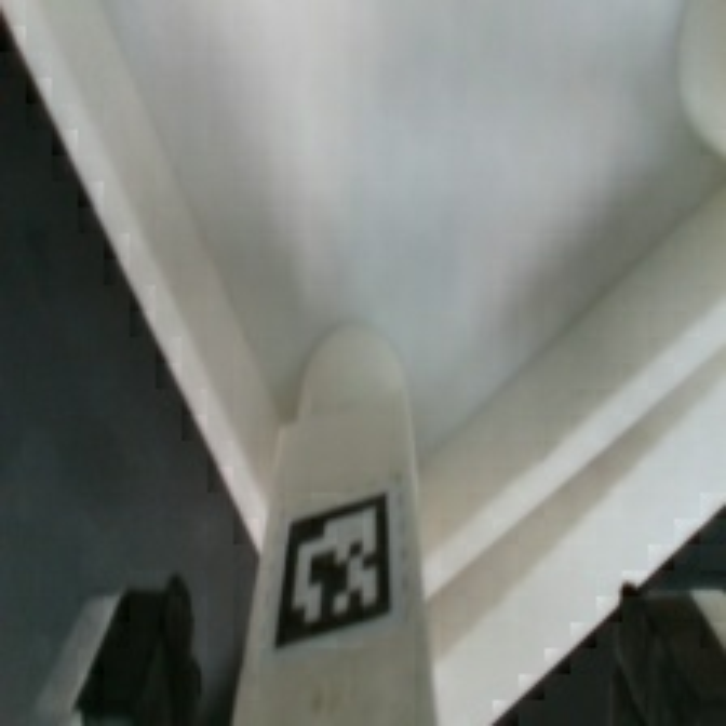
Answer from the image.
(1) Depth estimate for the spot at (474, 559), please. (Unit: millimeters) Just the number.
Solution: 137
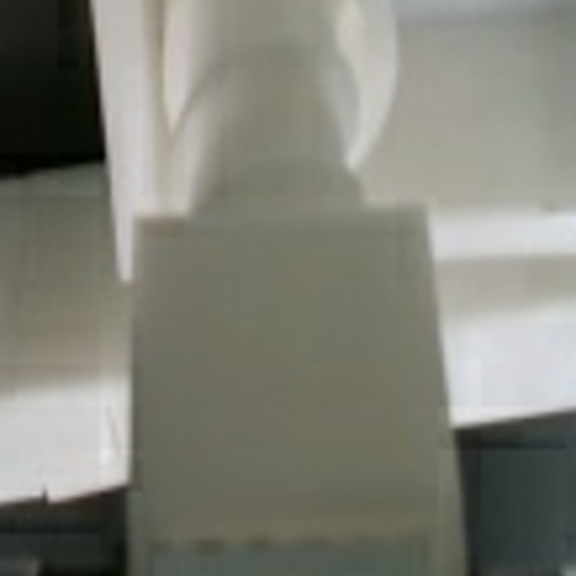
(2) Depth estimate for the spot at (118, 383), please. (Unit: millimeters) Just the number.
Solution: 150
